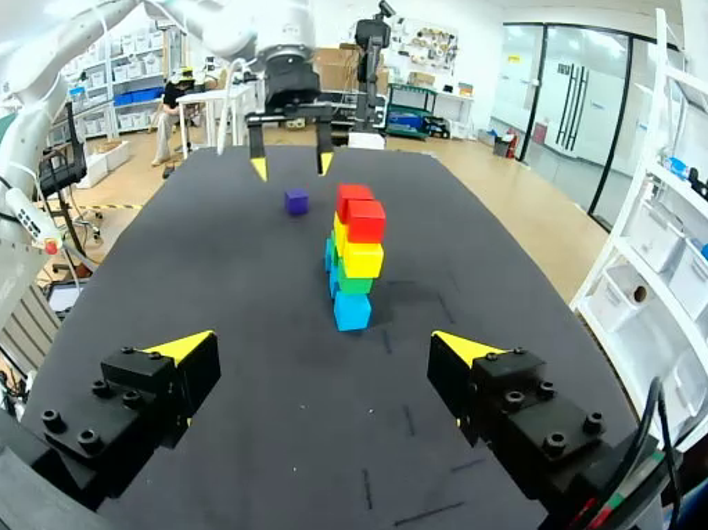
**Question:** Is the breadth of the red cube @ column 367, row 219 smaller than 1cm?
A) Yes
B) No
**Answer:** B)

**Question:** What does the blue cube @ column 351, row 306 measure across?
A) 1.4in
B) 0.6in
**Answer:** A)

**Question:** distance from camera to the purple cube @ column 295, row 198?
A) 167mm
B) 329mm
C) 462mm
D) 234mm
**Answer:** C)

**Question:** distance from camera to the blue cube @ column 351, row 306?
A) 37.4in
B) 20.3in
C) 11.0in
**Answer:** C)

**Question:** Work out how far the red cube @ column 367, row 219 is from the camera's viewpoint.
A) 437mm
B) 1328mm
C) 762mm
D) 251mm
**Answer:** D)

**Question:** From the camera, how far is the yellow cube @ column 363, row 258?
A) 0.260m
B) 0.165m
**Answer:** A)

